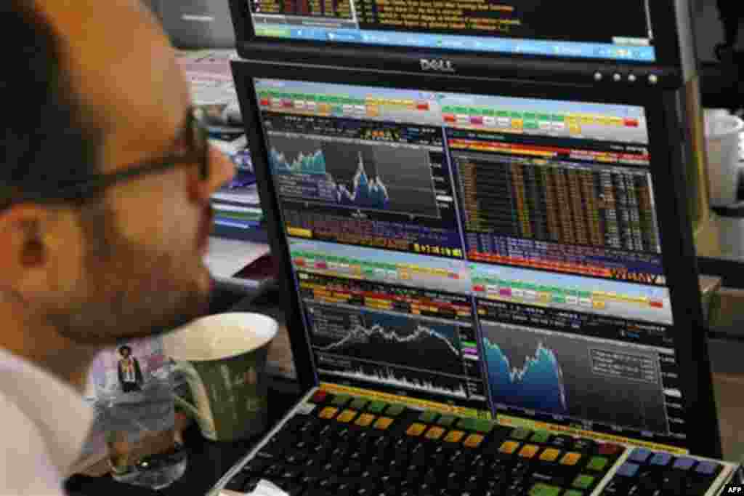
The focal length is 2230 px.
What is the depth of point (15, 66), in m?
1.34
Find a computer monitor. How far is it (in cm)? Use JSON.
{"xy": [485, 247], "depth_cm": 189.7}
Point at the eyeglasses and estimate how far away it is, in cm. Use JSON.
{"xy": [134, 169], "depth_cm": 138.4}
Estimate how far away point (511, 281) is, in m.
1.90
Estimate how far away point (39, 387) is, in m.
1.40
